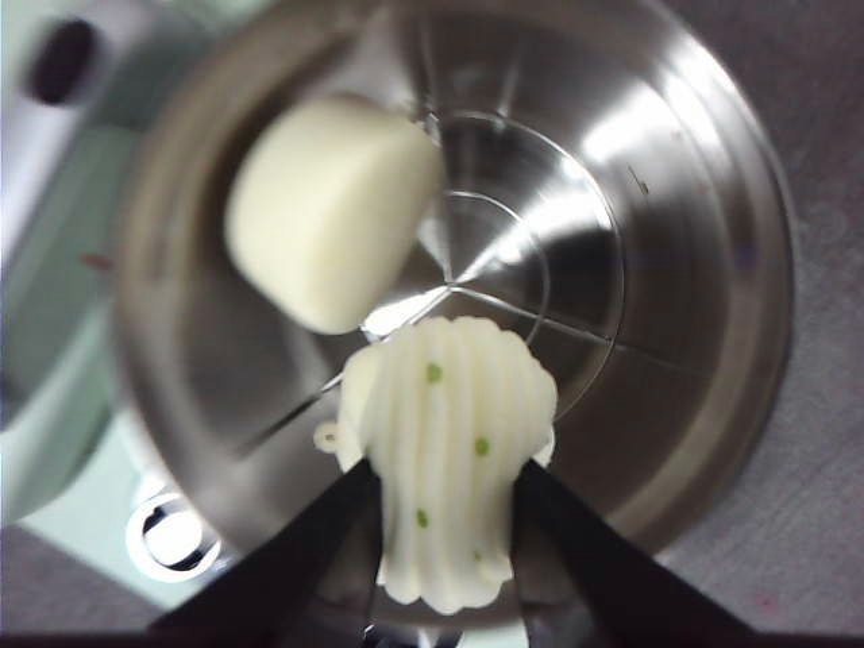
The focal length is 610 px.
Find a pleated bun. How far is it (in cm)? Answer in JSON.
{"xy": [444, 444], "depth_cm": 10.6}
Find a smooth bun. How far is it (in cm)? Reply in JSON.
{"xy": [331, 208], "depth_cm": 14.8}
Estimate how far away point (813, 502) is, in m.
0.278
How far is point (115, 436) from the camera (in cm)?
22.9
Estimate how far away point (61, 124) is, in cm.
15.1
